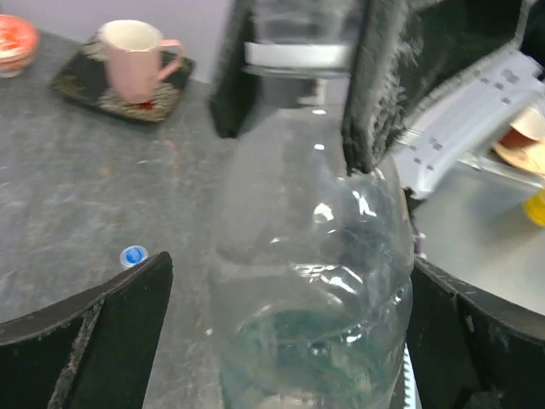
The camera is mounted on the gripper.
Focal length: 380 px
**Question:** Determine whether the point at (x=199, y=123) is positioned farther from the camera than the point at (x=236, y=107). Answer yes or no.
**Answer:** Yes.

**Question:** Is the separation between the point at (x=184, y=254) and the camera under 80 cm? Answer yes or no.
**Answer:** Yes.

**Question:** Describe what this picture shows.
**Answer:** A robotic gripper is close to a clear plastic bottle in the foreground, with a grey speckled surface behind it holding a mug on a dark tray, a small blue-and-white round object and an orange-red container.

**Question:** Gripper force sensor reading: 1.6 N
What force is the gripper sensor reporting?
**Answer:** The gripper force sensor is reporting 1.6 N.

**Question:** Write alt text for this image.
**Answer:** Close-up of a clear bottle among dark gripper parts, above a grey surface with a mug in the background.

**Question:** If I'm looking through this camera, how far away is the point at (x=83, y=204)? (Unit: cm) Answer in a sentence.
**Answer:** It's 54.3 cm away.

**Question:** Estimate the camera's range to the pink mug @ (x=134, y=58). (Unit: cm) Tell me briefly.
**Answer:** 57.8 cm or so.

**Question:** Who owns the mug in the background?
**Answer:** The photo doesn't show who owns the mug, so I can't tell.

